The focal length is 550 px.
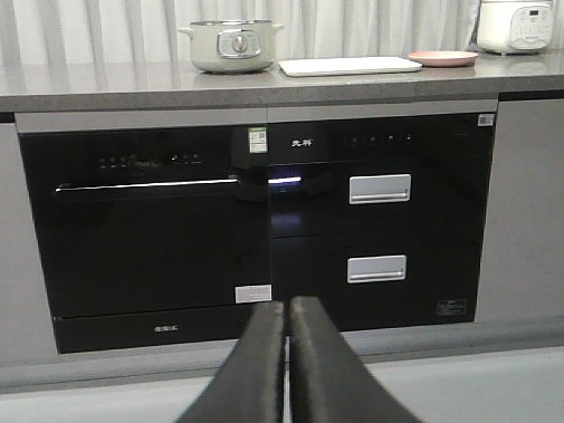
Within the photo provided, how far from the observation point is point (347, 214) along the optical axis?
4.859 feet

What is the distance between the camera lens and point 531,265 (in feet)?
5.233

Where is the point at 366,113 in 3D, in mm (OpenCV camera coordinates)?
(212, -246, 1380)

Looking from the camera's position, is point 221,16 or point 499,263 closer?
point 499,263

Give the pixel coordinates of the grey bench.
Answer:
(74, 82)

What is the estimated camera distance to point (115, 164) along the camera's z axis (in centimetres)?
136.2

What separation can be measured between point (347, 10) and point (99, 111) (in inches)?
39.17

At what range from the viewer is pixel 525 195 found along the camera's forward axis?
4.948 ft

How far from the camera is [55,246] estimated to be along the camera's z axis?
141.6 cm

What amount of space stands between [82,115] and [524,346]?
4.683ft

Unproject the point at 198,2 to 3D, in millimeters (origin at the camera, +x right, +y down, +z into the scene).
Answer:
(-281, -702, 1852)

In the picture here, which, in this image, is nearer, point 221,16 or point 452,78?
point 452,78

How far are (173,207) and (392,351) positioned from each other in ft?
2.579

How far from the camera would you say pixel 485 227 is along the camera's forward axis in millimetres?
1534

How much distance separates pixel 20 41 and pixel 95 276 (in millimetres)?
895

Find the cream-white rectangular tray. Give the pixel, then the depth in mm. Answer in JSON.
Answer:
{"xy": [350, 66], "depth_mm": 1580}

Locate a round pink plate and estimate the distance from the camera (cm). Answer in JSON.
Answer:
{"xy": [443, 59], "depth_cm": 155.7}

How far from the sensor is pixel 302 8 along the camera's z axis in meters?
1.858

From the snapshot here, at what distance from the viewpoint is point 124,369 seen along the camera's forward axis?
1601mm

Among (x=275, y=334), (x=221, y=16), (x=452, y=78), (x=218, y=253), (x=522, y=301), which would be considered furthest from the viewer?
(x=221, y=16)

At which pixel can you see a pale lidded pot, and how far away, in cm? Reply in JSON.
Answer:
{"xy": [230, 46], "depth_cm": 147.9}
